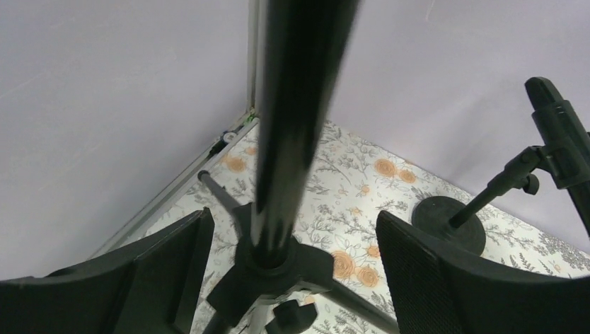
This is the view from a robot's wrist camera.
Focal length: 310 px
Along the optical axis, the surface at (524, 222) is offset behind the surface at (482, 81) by 105 mm.
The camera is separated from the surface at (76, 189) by 337 mm.
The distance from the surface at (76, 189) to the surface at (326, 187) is 333 mm.
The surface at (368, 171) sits 523 mm from the camera.
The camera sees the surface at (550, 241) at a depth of 483 mm.
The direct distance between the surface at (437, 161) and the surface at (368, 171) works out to 119 mm.
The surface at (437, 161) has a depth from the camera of 517 mm.
